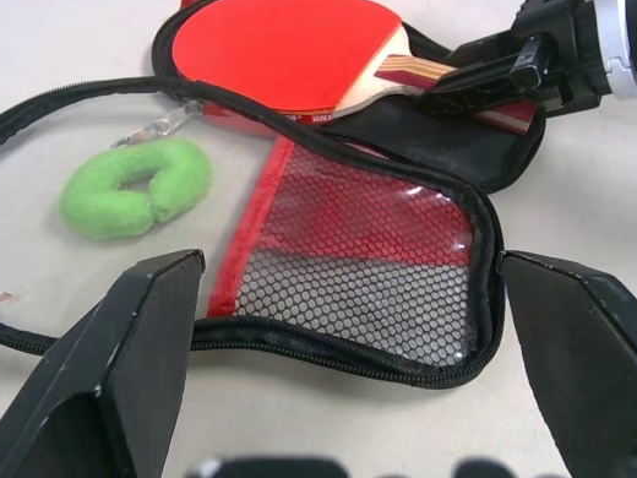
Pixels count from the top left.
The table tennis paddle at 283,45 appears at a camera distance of twenty-nine centimetres.
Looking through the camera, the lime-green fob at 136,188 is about twenty-two centimetres away.
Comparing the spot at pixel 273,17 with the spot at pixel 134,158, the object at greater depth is the spot at pixel 273,17.
